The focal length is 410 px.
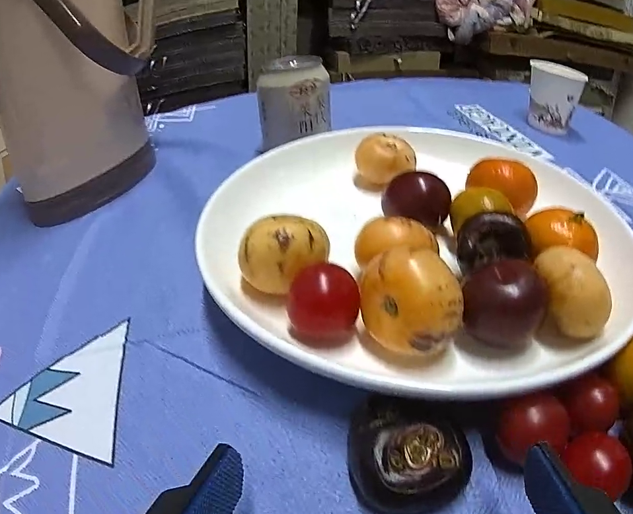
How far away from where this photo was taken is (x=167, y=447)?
0.503ft

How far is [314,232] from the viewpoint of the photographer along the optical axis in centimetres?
18.4

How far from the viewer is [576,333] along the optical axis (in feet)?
0.49

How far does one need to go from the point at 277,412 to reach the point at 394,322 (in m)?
0.06

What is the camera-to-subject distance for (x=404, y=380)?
0.408 feet

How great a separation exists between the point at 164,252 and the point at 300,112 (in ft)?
0.53

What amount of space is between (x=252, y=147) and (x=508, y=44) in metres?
1.16

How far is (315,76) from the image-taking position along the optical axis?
0.33 metres

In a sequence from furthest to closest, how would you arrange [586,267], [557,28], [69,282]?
[557,28]
[69,282]
[586,267]

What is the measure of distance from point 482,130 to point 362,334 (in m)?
0.34

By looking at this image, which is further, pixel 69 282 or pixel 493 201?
pixel 69 282

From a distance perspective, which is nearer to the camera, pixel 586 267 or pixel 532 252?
pixel 586 267

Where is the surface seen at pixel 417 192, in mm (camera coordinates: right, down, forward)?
(55, -37, 221)

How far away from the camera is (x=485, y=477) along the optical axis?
4.99 inches

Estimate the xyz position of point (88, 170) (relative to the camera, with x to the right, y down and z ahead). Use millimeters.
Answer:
(-218, -91, 339)

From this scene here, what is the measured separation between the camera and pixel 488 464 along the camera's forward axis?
0.430 ft

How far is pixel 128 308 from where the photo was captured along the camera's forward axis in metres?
0.23

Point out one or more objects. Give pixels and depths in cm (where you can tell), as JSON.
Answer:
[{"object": "paper cup", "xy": [556, 95], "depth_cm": 39.4}, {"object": "white plate", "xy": [277, 180], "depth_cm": 28.2}, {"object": "drink can", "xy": [295, 100], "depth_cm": 33.1}, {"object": "dark water chestnut", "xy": [410, 463]}, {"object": "beige thermos jug", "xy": [65, 61]}]
